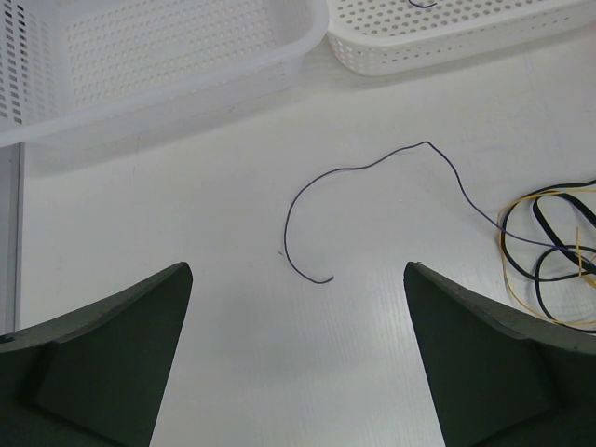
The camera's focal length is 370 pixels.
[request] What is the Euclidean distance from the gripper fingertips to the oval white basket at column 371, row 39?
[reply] 0.26 m
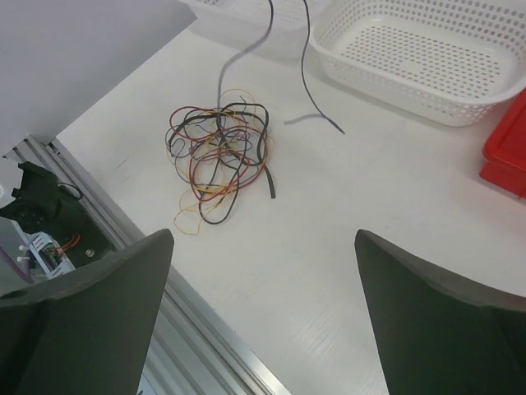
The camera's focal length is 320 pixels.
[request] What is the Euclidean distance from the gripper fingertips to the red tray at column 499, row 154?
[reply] 0.40 m
